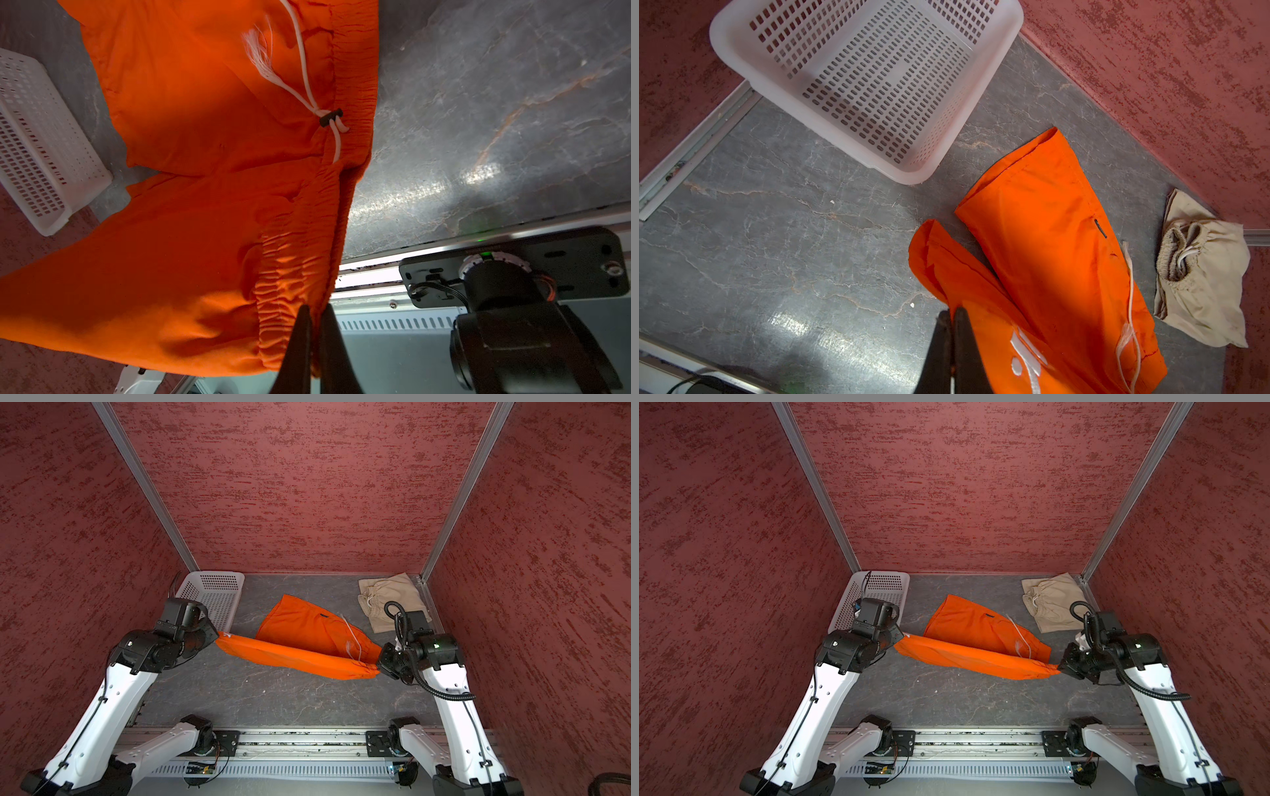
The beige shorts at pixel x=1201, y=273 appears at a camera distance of 0.50 m.
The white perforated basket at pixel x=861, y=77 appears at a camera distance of 0.36 m.
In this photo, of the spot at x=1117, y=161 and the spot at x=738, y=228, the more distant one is the spot at x=1117, y=161.
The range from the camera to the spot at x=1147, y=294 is 0.50 m.
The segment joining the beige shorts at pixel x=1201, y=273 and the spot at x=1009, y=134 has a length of 0.53 m.
